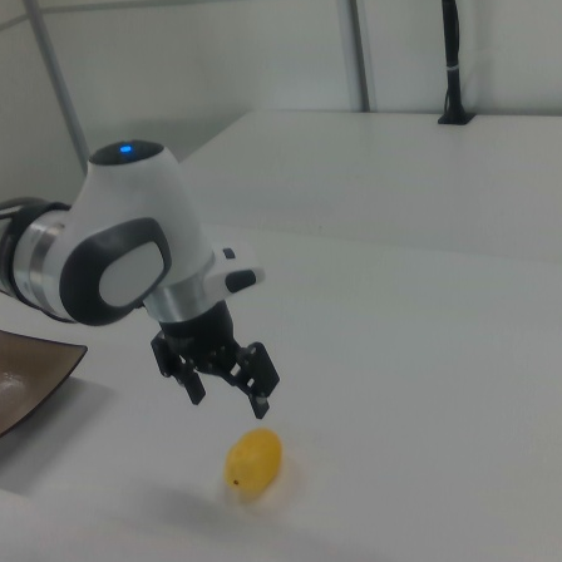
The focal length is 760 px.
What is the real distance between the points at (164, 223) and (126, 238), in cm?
5.0
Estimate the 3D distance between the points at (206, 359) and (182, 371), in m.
0.04
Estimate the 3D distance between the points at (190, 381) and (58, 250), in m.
0.30
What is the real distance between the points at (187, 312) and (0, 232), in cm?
19.2
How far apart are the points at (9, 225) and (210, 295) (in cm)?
20.1
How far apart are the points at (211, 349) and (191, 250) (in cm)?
12.2
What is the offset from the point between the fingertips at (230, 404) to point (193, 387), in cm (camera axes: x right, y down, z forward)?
-4.4, -2.0, 0.6
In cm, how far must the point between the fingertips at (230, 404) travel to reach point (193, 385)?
4.9
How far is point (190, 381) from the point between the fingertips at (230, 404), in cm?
5.5
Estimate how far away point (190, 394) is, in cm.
91.0
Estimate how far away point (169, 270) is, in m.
0.74
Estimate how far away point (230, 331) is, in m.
0.82
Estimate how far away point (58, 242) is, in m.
0.66
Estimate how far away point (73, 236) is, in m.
0.66
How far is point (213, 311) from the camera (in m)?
0.79
